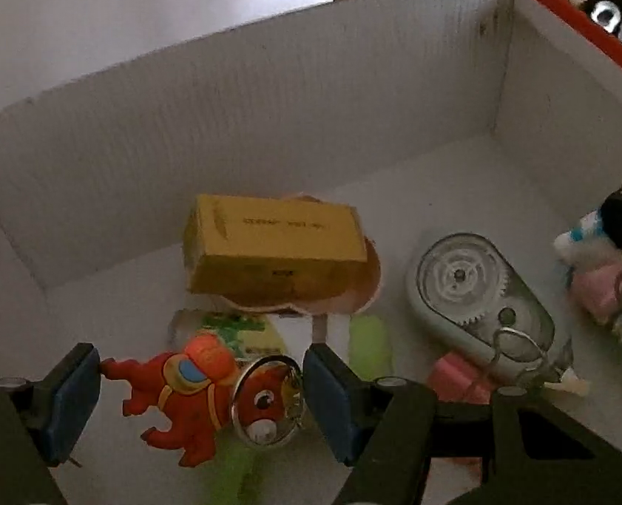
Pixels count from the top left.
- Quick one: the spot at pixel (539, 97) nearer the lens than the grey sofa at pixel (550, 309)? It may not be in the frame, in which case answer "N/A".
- N/A
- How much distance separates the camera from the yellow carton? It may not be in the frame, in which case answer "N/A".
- The distance between the lens and the yellow carton is 21.1 cm.
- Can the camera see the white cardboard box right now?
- Yes.
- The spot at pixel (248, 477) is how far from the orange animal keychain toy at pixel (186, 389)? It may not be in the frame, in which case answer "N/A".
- As the crow flies, the orange animal keychain toy at pixel (186, 389) to the spot at pixel (248, 477) is 6.9 cm.
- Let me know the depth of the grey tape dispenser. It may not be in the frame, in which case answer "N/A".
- Along the camera's viewing axis, the grey tape dispenser is 21.5 cm out.
